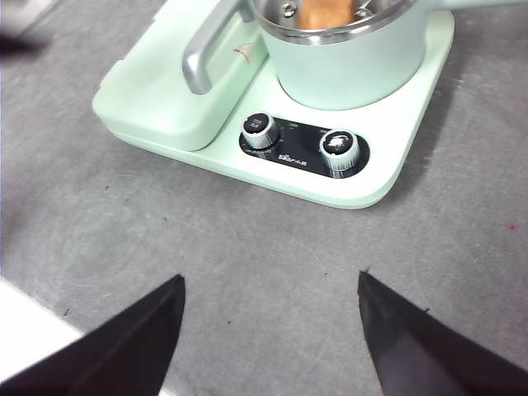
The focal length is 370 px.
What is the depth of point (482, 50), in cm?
42.4
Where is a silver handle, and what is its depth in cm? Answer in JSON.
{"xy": [199, 47], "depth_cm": 36.4}
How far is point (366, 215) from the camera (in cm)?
36.4
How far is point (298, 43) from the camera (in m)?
0.31
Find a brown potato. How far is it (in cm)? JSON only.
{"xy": [319, 14], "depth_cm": 32.6}
